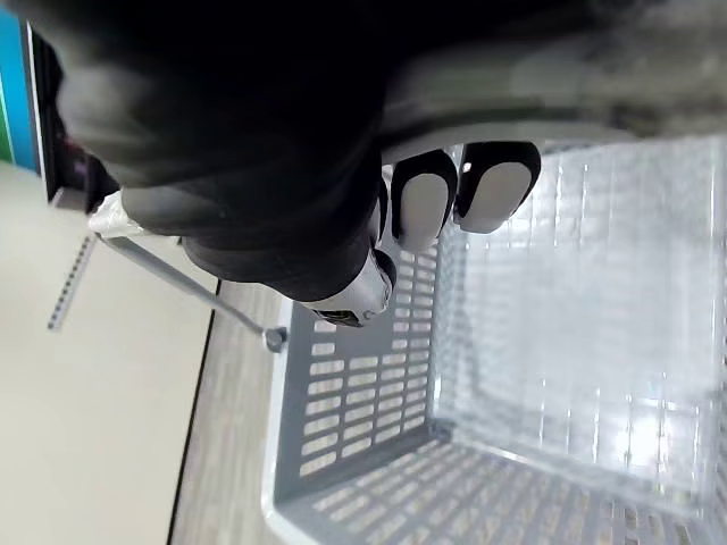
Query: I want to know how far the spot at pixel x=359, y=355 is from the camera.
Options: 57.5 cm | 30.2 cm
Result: 30.2 cm
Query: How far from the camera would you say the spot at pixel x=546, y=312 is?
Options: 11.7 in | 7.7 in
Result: 11.7 in
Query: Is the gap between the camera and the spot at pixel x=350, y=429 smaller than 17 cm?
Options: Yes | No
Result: No
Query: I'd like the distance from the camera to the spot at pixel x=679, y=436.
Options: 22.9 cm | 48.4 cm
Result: 22.9 cm
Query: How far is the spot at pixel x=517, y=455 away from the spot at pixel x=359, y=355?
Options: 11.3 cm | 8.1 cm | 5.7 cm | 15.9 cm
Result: 15.9 cm
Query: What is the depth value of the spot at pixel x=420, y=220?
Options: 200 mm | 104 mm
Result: 104 mm
